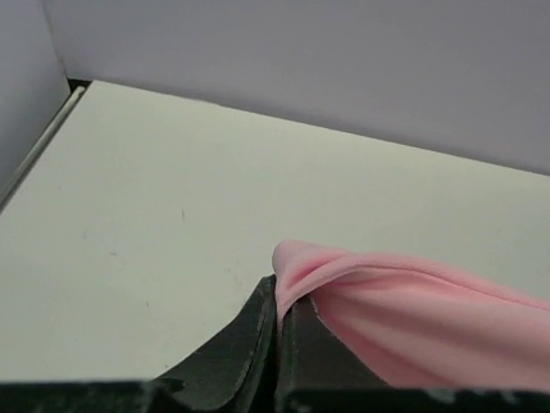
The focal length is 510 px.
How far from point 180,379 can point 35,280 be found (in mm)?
501

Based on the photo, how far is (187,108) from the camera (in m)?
0.690

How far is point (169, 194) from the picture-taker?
1.963ft

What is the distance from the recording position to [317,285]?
0.135 meters

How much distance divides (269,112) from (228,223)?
0.624 feet

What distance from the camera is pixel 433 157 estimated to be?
65.9cm

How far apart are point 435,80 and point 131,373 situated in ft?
1.501

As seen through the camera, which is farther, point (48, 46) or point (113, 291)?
point (48, 46)

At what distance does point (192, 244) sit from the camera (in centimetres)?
55.6

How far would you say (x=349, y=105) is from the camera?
648 millimetres

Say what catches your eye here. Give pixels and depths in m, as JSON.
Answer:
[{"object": "pink fabric", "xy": [475, 332], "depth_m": 0.157}]

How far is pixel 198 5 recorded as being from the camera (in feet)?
1.938

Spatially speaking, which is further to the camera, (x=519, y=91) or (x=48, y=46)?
(x=48, y=46)

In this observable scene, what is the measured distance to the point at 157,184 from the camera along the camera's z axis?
60.6 centimetres

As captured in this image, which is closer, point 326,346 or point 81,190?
point 326,346

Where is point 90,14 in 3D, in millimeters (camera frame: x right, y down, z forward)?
(-225, -234, 638)

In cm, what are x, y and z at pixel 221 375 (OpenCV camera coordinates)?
(-0.8, 2.6, 7.8)

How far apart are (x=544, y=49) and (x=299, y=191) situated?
1.014ft
